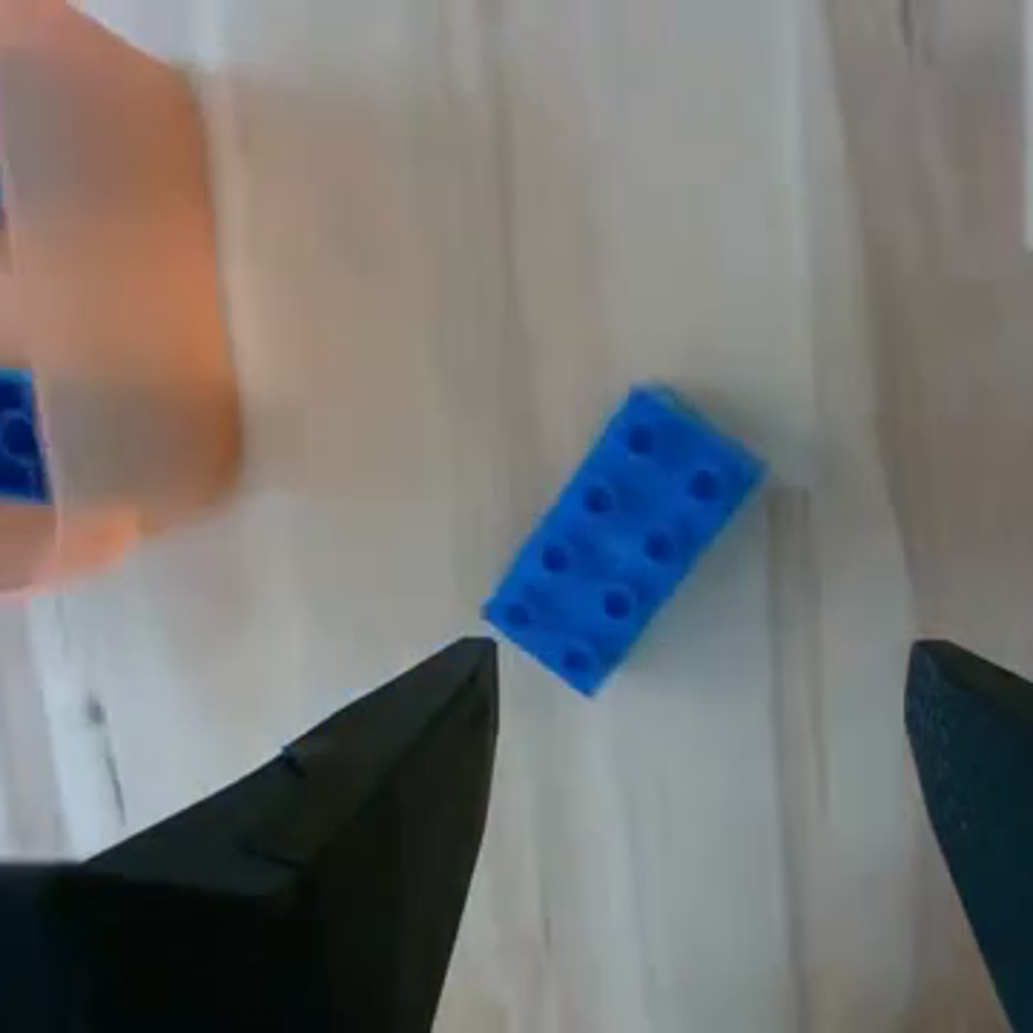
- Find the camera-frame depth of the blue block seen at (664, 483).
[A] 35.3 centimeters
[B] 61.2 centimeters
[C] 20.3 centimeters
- C
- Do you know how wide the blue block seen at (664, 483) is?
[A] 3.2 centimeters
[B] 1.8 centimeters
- A
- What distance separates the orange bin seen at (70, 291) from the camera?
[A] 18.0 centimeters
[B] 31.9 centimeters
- A
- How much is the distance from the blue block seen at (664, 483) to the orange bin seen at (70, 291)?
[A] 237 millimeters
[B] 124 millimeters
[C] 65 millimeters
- B
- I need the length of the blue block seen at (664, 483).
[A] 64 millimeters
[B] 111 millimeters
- A
